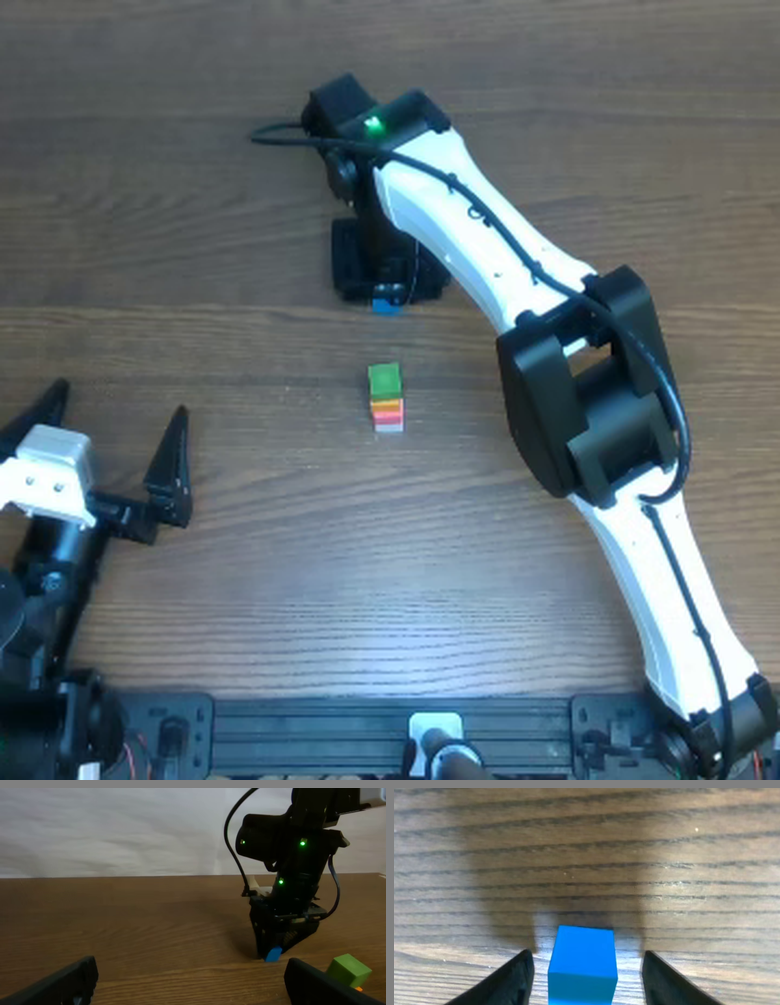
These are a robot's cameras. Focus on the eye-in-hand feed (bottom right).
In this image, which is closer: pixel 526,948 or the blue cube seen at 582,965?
The closer one is the blue cube seen at 582,965.

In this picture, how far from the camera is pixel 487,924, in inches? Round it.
It's about 4 inches away.

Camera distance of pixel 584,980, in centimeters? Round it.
Approximately 8 centimeters.

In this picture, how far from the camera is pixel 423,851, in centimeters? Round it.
The camera is 8 centimeters from pixel 423,851.

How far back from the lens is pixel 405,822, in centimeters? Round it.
Its depth is about 7 centimeters.

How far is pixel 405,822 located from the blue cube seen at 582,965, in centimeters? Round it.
8 centimeters

